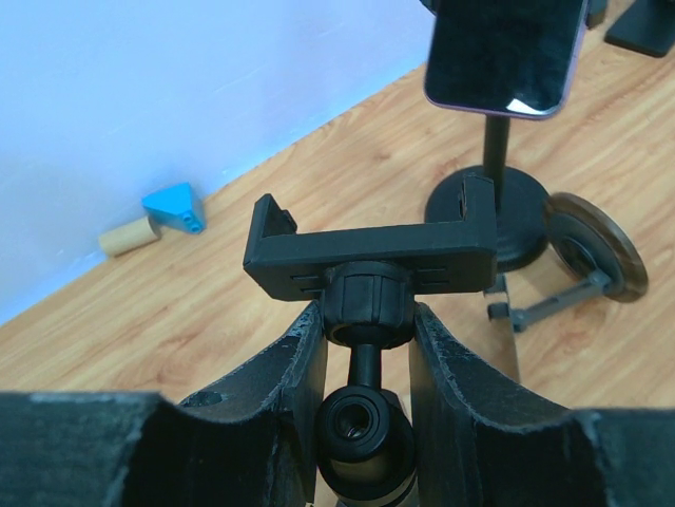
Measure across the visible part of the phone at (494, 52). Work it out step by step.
True size ≈ 7.0 cm
Endpoints: (430, 46), (576, 61)
Size in pixels = √((576 - 430)² + (61 - 46)²) = 147 px
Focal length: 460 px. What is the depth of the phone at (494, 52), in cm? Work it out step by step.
Distance from the camera = focal length · true size / size in pixels = 460 · 7.0 / 147 = 21.9 cm
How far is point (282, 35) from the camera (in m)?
0.431
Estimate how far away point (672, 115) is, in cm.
44.4
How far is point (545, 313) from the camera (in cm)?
31.0
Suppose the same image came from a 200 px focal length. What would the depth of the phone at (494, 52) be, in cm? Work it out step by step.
Distance from the camera = focal length · true size / size in pixels = 200 · 7.0 / 147 = 9.5 cm
